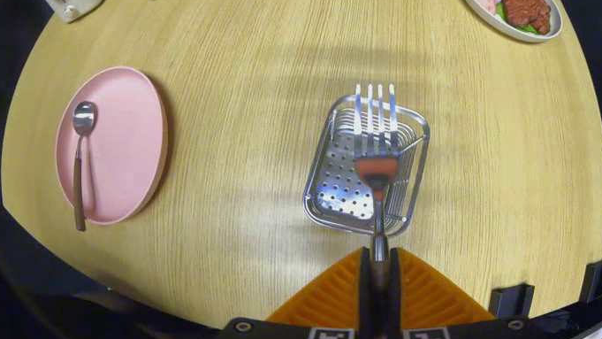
Between the point at <435, 172> and the wooden worktop near <250, 34>, the object deeper in the scene is the wooden worktop near <250, 34>.
The vector from the pink plate near <131, 145> to the point at <435, 172> has a length of 36.2 cm.
The distance from the camera to the pink plate near <131, 145> is 32.0 cm.
From where the picture was taken, the point at <392, 243> is about 28.1 cm away.
The point at <212, 31> sits 34.6 cm from the camera.
Measured from the camera, the point at <168, 12> is 36.1 cm away.
